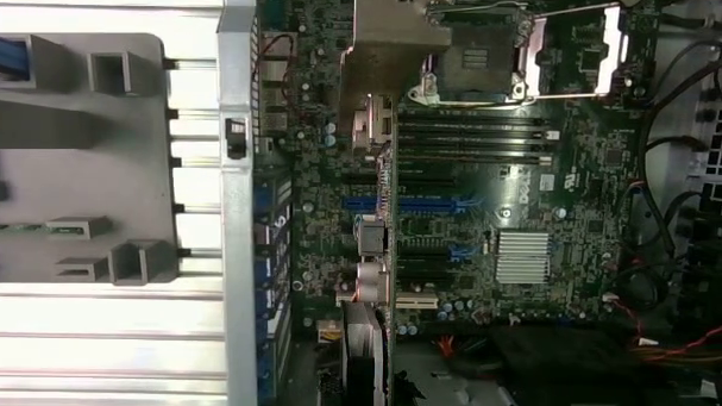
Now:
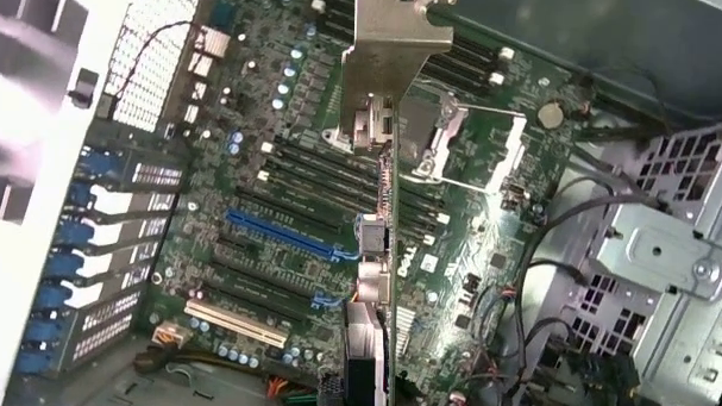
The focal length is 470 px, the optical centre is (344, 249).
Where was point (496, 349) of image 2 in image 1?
[631, 241]
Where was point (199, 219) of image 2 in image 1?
[317, 218]
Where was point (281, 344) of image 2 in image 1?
[434, 305]
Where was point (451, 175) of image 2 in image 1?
[546, 90]
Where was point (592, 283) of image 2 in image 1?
[713, 146]
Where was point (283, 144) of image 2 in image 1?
hidden
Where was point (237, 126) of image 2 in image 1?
[324, 117]
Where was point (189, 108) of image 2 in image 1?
[278, 117]
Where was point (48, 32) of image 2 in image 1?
[119, 94]
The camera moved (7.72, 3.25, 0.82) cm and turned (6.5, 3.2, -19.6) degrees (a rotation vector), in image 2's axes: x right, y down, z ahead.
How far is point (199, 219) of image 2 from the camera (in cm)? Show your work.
Same point in image 1: (317, 218)
Lens distortion: small
With the camera's turn undone = (317, 218) rotated by (-6.5, -3.2, 19.6) degrees = (294, 259)
Shift in x = 294 - 199 = 95 px
Pixels from centre = 294 - 344 = -50 px
Depth = (focal length * move right - pixels from centre * move ahead) / shift = (470 * 7.72 - (-50) * 0.82) / 95 = (3628.4 - (-41)) / 95 = 3669.4 / 95 = 38.6 cm
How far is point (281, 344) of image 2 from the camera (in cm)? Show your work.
Same point in image 1: (434, 305)
Lens distortion: small
With the camera's turn undone = (434, 305) rotated by (-6.5, -3.2, 19.6) degrees = (376, 382)
Shift in x = 376 - 281 = 95 px
Pixels from centre = 376 - 344 = 32 px
Depth = (focal length * move right - pixels from centre * move ahead) / shift = (470 * 7.72 - 32 * 0.82) / 95 = (3628.4 - 26.24) / 95 = 3602.16 / 95 = 37.9 cm
